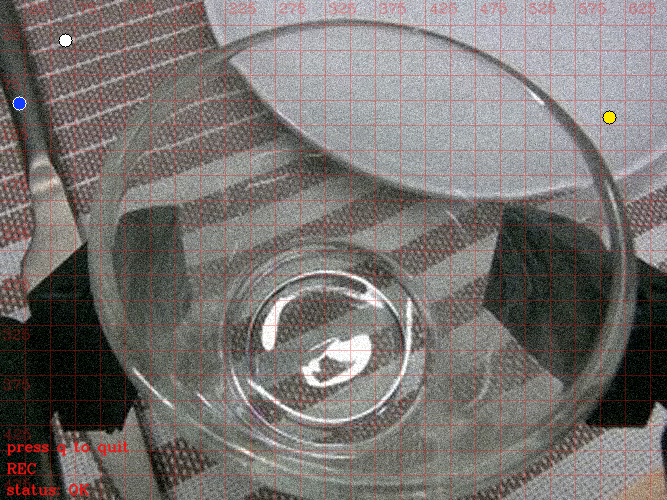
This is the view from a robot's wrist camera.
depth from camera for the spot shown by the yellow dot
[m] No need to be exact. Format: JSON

{"result_m": 0.17}

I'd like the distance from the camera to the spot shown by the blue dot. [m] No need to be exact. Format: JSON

{"result_m": 0.15}

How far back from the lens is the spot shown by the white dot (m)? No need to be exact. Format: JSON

{"result_m": 0.17}

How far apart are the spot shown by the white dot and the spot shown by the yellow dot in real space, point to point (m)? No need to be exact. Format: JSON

{"result_m": 0.21}

